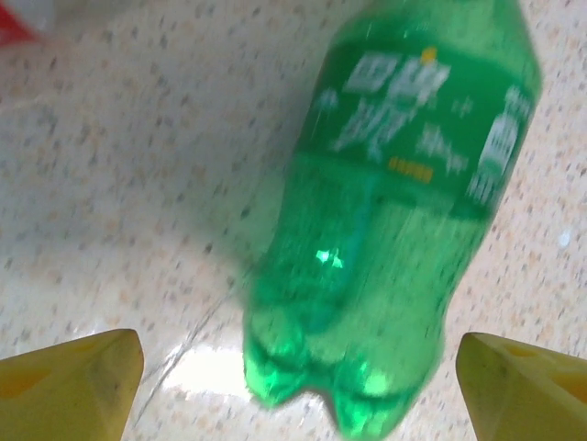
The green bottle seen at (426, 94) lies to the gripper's right.
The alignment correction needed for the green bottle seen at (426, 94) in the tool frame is 3 cm to the right and 6 cm up.
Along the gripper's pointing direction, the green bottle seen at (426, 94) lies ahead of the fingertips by 2 cm.
